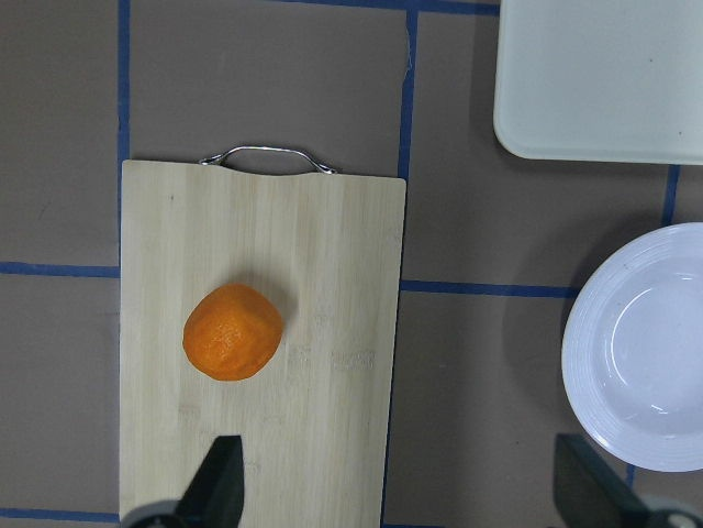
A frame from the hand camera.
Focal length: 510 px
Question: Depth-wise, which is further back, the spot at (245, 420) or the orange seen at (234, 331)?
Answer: the spot at (245, 420)

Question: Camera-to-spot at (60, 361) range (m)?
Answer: 0.466 meters

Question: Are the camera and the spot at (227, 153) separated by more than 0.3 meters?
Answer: yes

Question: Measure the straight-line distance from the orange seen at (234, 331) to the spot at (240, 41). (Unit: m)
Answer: 0.245 meters

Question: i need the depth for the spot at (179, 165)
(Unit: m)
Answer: 0.438 meters

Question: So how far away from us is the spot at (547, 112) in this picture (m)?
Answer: 0.443 meters

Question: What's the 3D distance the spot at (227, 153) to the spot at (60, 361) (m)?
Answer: 0.245 meters

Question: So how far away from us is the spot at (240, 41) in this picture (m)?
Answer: 0.433 meters

